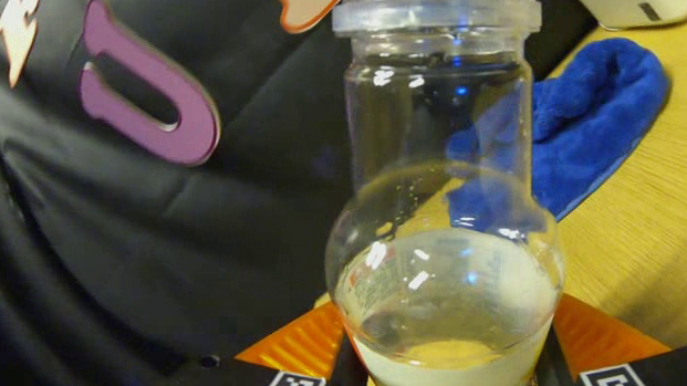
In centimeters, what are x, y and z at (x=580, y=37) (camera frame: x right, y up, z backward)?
(35.6, 27.2, -40.5)

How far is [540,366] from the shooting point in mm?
95

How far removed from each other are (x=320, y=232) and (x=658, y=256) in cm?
48.0

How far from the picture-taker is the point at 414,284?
83 mm

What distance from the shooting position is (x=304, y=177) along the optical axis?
0.529m

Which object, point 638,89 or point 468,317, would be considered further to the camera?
point 638,89

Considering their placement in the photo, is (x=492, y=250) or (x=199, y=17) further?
(x=199, y=17)

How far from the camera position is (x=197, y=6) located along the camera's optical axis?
0.426m

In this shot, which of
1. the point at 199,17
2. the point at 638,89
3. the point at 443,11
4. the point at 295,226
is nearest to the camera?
the point at 443,11

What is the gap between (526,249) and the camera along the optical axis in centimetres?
7.7

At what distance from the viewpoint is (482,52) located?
0.205 ft

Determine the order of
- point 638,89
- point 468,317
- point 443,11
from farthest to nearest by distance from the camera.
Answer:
point 638,89, point 468,317, point 443,11

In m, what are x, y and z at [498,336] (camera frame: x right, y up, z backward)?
(0.036, -0.044, -0.080)

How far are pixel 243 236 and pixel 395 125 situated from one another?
1.796 ft

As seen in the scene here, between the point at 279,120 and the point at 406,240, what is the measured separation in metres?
0.441

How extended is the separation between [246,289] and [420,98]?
0.630 meters

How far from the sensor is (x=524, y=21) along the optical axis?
60 mm

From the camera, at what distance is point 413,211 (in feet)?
0.262

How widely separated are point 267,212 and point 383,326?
0.490 meters

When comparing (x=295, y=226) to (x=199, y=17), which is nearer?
(x=199, y=17)

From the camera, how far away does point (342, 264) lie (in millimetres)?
93

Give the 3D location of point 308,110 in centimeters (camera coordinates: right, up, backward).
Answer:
(-5.3, 12.7, -48.1)

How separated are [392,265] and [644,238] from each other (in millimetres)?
189
